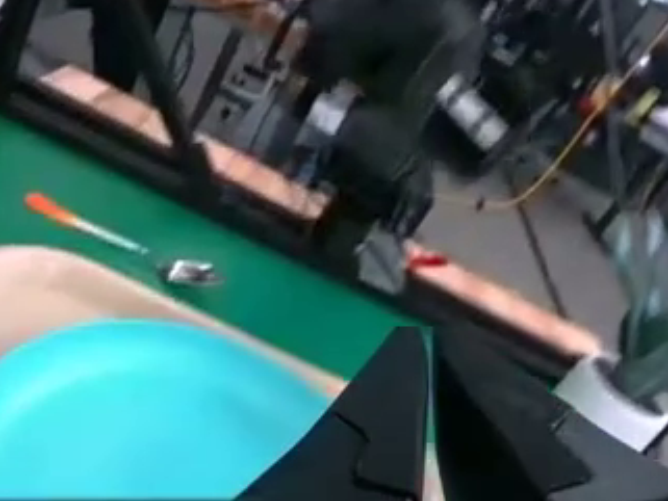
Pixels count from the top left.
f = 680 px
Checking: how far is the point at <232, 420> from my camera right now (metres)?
Depth: 0.446 meters.

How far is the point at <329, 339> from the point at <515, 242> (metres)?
Around 2.998 meters, point to point.

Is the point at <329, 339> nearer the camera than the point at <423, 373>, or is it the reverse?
Pretty sure it's the point at <423, 373>.

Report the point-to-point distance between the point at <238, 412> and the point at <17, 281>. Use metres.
Approximately 0.169 meters.

